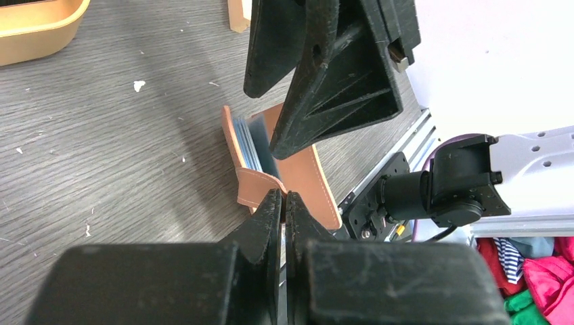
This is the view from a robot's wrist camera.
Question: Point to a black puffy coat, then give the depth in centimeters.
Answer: I can't see the black puffy coat here.

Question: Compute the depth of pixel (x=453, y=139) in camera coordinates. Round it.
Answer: 36 centimeters

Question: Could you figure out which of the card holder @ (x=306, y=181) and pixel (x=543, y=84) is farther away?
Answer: pixel (x=543, y=84)

